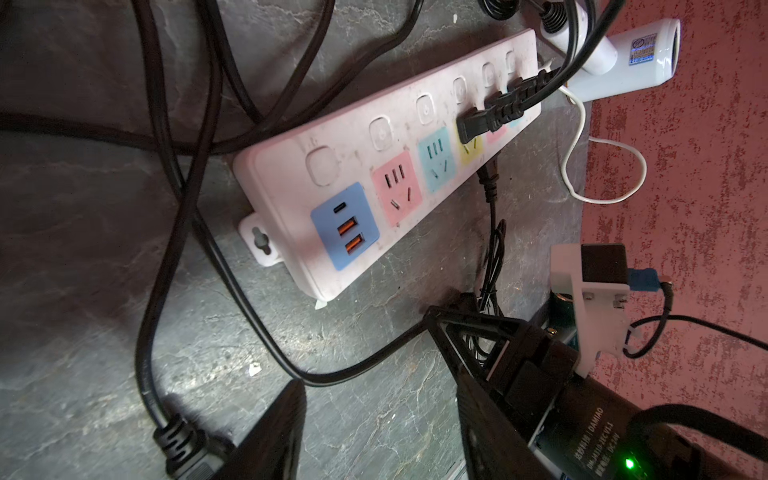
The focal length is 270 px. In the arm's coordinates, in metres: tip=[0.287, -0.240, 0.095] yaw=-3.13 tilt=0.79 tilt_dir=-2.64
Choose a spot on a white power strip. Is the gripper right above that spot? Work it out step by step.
White power strip: pixel (342, 182)
Where the gripper would land: (286, 317)
Gap right in the image ≈ 0.020 m
Gap up in the image ≈ 0.071 m
Image right, in the arm's axes = (cos(yaw), sin(yaw)) = (cos(-3.13), sin(-3.13)) = (-1.000, -0.012)
Image up, in the arm's axes = (-sin(yaw), cos(yaw)) = (0.012, -1.000)
Move = gap right · image right + gap up · image up = 0.020 · (-1.000, -0.012) + 0.071 · (0.012, -1.000) = (-0.019, -0.071) m
Target = tip + move = (0.287, -0.240) + (-0.019, -0.071) = (0.268, -0.311) m
Length of the move = √((-0.019)² + (-0.071)²) = 0.073 m
Lined up (within 0.02 m)? 0.073 ≥ 0.02, so no
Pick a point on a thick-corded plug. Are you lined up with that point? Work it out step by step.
Thick-corded plug: pixel (195, 452)
Where the gripper would land: (286, 317)
Gap right in the image ≈ -0.049 m
Gap up in the image ≈ -0.041 m
Image right, in the arm's axes = (cos(yaw), sin(yaw)) = (cos(-3.13), sin(-3.13)) = (-1.000, -0.012)
Image up, in the arm's axes = (-sin(yaw), cos(yaw)) = (0.012, -1.000)
Move = gap right · image right + gap up · image up = -0.049 · (-1.000, -0.012) + (-0.041) · (0.012, -1.000) = (0.049, 0.042) m
Target = tip + move = (0.287, -0.240) + (0.049, 0.042) = (0.336, -0.198) m
Length of the move = √(0.049² + 0.042²) = 0.065 m
Lined up (within 0.02 m)? 0.065 ≥ 0.02, so no
